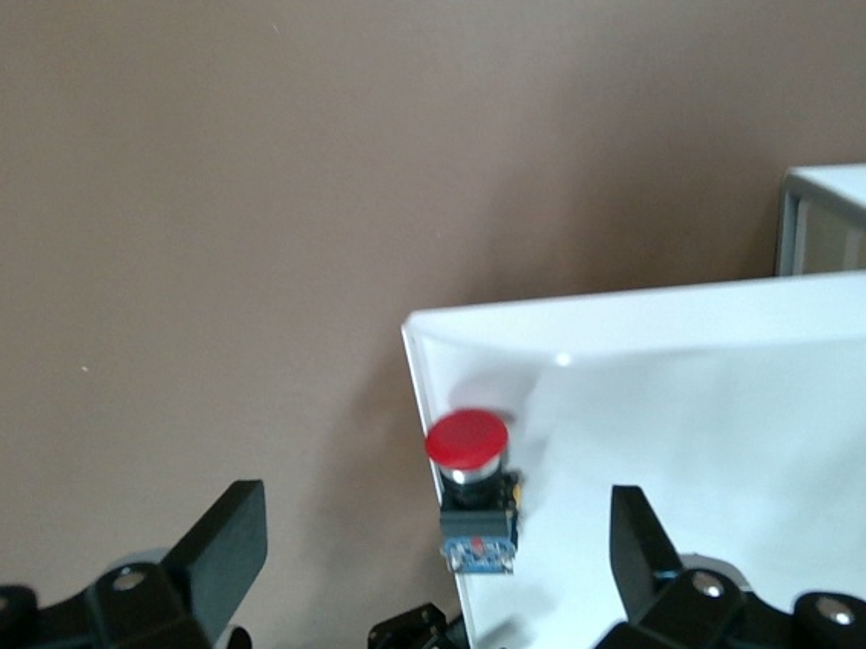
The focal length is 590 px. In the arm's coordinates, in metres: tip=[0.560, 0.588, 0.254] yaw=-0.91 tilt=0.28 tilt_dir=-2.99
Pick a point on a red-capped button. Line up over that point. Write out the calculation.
Red-capped button: pixel (466, 439)
Going straight down, the gripper lands at: (514, 238)
Gap right in the image ~ -0.008 m
Gap up in the image ~ -0.044 m
Image right, in the arm's axes = (cos(yaw), sin(yaw)) = (cos(-0.91), sin(-0.91)) = (0.614, -0.790)
Image up, in the arm's axes = (-sin(yaw), cos(yaw)) = (0.790, 0.614)
Move = gap right * image right + gap up * image up = -0.008 * (0.614, -0.790) + (-0.044) * (0.790, 0.614) = (-0.040, -0.021) m
New position = tip + move = (0.560, 0.588) + (-0.040, -0.021) = (0.520, 0.567) m
Distance to move = sqrt((-0.040)**2 + (-0.021)**2) = 0.045 m
Already lined up (within 0.02 m)? 0.045 >= 0.02, so no
